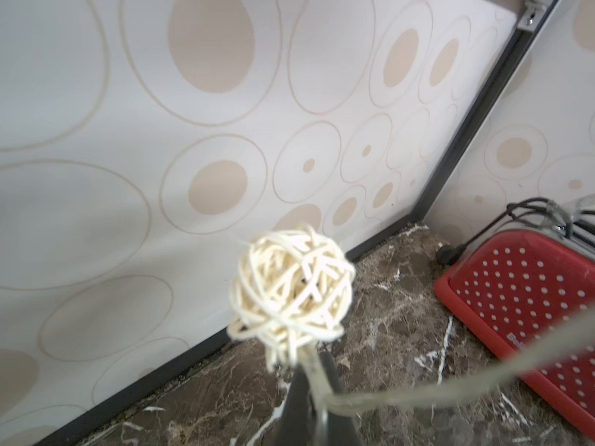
- Calculate the distance from the spot at pixel (35, 294) to the spot at pixel (555, 304).
a. 54 cm b. 32 cm c. 150 cm d. 90 cm
- a. 54 cm
- Is the spot at pixel (35, 294) or the spot at pixel (482, 416) the nearer one?
a. the spot at pixel (35, 294) b. the spot at pixel (482, 416)
- a. the spot at pixel (35, 294)
- Is the spot at pixel (368, 304) less than 100 cm away from where the picture was taken?
a. No b. Yes
- b. Yes
- Could you check if the spot at pixel (337, 209) is closer to the camera than 20 cm?
a. No b. Yes
- a. No
